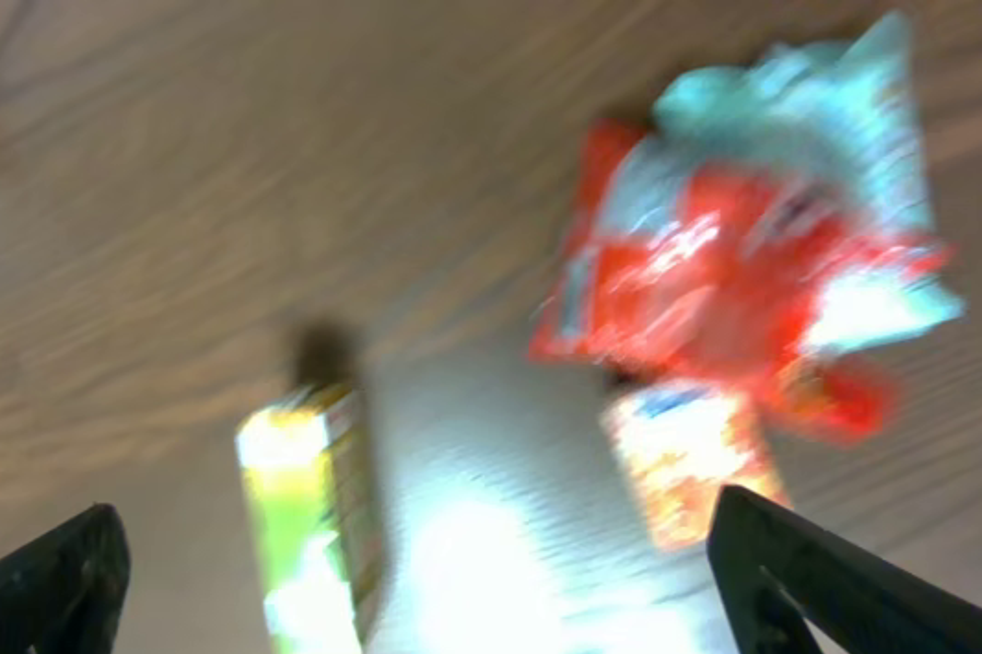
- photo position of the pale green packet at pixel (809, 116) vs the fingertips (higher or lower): higher
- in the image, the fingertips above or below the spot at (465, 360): below
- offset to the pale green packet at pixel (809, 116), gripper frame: 7 inches to the right, 2 inches up, 7 inches forward
